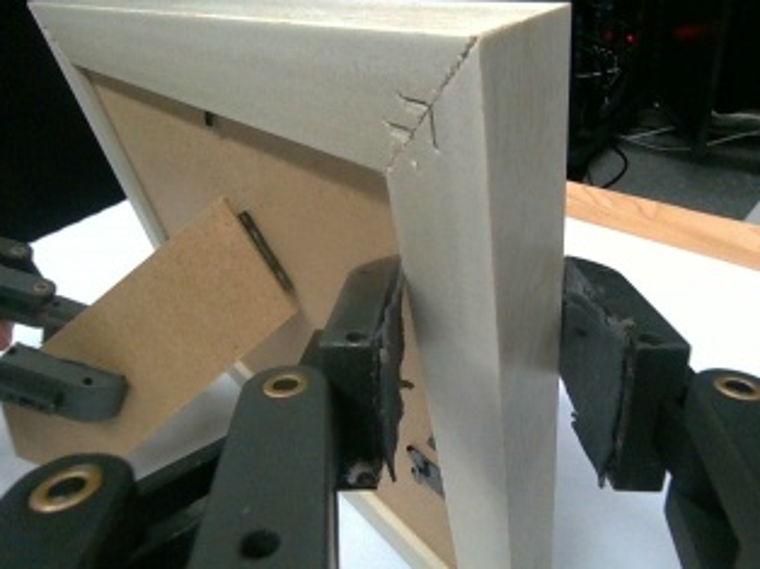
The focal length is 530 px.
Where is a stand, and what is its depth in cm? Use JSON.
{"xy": [158, 325], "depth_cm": 19.7}
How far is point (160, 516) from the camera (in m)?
0.061
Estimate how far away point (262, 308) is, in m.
0.192
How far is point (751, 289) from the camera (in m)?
0.309
